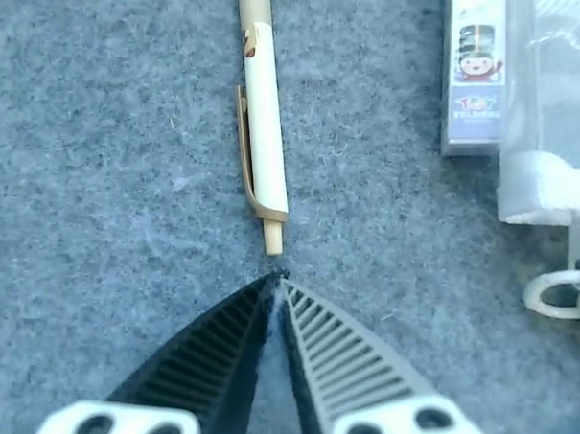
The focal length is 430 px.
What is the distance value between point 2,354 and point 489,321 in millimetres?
167

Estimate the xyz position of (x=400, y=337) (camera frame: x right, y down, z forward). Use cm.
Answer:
(3.5, 3.9, 13.8)

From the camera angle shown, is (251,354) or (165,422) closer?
(165,422)

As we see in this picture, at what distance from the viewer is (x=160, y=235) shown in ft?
0.502

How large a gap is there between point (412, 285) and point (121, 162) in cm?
11.2

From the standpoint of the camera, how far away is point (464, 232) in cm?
14.0

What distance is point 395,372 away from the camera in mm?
89

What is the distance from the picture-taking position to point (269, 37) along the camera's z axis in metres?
0.151

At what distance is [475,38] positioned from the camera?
0.436 feet

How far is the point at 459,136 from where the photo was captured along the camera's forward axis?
130 millimetres

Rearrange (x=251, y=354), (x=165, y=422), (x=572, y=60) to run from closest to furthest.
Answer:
1. (x=165, y=422)
2. (x=251, y=354)
3. (x=572, y=60)

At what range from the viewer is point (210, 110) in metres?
0.157

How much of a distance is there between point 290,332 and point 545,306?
81 mm

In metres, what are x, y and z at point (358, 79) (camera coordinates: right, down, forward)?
(0.024, -0.048, 0.152)

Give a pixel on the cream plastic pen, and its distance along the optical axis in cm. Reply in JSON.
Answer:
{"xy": [262, 134], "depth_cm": 14.5}

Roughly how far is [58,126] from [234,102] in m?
0.068

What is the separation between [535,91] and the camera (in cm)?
12.4

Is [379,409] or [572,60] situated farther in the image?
[572,60]
